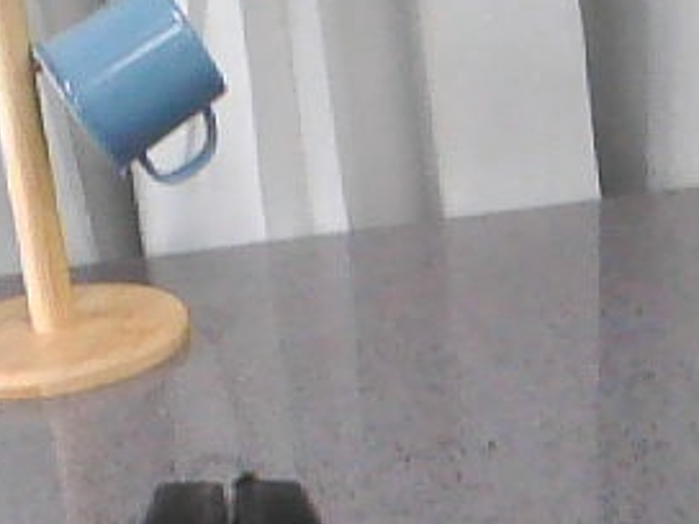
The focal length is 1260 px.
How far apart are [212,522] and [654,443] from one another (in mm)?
387

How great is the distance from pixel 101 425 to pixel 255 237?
27.9 centimetres

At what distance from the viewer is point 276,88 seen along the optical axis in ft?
2.497

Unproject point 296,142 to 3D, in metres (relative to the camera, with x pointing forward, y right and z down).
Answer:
(0.778, -0.032, -0.074)

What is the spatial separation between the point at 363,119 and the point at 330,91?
0.030 m

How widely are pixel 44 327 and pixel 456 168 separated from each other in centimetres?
28.8

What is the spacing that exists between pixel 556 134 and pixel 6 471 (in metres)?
0.418

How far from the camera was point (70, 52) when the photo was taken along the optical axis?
22.83 inches

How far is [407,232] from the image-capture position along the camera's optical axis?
0.770m

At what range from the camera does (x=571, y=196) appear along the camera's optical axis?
79.0cm

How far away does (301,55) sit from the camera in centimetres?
75.7

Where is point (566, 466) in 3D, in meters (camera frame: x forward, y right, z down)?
(0.456, 0.076, 0.072)

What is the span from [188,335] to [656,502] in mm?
272

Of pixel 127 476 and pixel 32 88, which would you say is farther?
pixel 32 88

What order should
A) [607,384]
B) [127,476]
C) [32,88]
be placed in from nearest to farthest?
[127,476] → [607,384] → [32,88]

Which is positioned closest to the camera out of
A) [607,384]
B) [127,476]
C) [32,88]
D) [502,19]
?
[127,476]

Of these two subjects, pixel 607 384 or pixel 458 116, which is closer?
pixel 607 384

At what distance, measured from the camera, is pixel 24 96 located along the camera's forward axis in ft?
1.928

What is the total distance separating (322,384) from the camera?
55.0cm

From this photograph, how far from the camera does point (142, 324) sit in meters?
0.617

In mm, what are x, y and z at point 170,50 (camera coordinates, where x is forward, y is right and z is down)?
(582, -83, -98)

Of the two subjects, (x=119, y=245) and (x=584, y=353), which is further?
(x=119, y=245)

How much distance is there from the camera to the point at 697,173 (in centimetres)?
79.8
